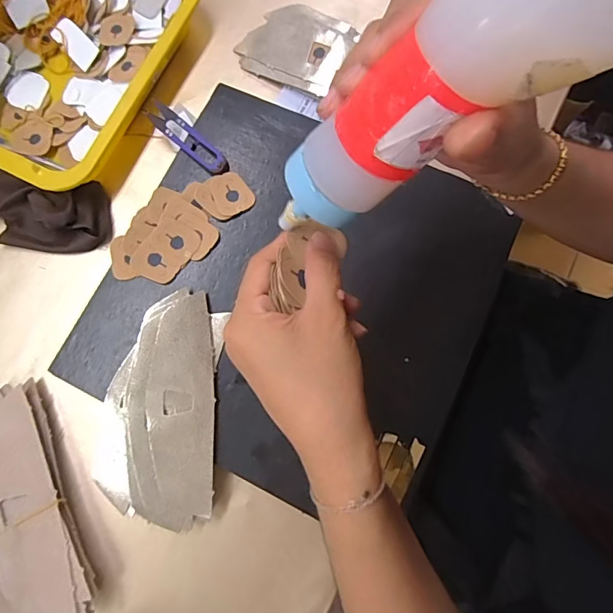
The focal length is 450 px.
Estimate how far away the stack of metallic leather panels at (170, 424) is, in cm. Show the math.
Opposite edges: (181, 289), (162, 528)
Real size ≈ 18.8 cm
Size in the image = √((181 - 162)² + (528 - 289)²) = 240 px
Depth = focal length × real size / size in the image = 450 × 18.8 / 240 = 35.2 cm
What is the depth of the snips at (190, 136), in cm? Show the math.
Opposite edges: (152, 106), (226, 172)
Real size ≈ 9.0 cm
Size in the image = √((226 - 152)² + (172 - 106)²) = 99 px
Depth = focal length × real size / size in the image = 450 × 9.0 / 99 = 40.9 cm
